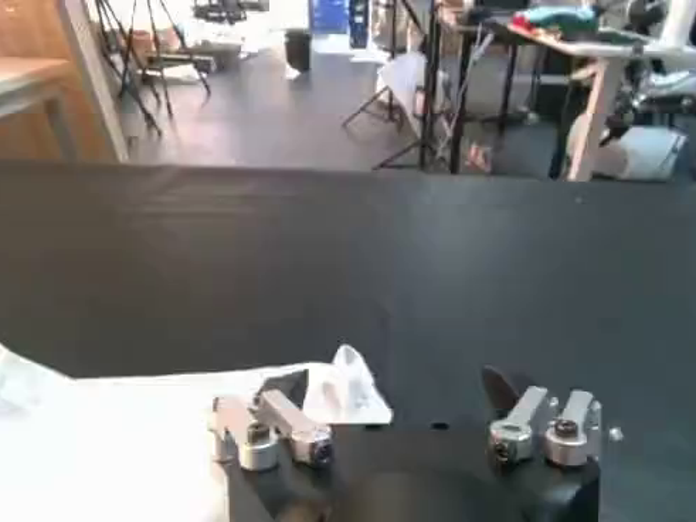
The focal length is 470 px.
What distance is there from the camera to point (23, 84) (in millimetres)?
971

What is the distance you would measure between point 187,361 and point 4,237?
0.800 ft

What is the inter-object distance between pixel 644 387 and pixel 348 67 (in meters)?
5.565

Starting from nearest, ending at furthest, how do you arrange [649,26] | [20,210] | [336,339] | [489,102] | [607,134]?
[336,339], [20,210], [607,134], [649,26], [489,102]

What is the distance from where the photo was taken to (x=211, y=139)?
10.663ft

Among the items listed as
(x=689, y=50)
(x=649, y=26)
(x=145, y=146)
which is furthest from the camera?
(x=145, y=146)

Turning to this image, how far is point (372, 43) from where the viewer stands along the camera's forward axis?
6366 mm

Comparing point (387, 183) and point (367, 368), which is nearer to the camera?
point (367, 368)

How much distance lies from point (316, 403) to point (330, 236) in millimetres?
184

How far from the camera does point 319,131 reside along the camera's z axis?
3396mm

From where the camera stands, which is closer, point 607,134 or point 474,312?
point 474,312

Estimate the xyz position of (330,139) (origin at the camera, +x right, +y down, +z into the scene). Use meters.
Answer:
(-0.109, -0.816, 3.204)

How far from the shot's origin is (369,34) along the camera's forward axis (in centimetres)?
643.8

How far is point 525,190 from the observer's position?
18.86 inches

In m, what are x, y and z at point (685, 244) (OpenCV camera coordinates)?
(0.289, -0.014, 0.382)

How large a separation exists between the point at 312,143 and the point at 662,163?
2.070 m

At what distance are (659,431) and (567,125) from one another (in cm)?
218.1

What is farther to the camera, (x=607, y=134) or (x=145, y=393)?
(x=607, y=134)

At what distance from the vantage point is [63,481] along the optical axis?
0.684 feet

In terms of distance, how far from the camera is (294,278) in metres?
0.349

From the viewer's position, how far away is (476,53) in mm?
1940

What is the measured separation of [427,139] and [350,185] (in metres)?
1.905

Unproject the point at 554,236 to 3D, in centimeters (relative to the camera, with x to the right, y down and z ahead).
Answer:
(18.0, -2.1, 39.7)
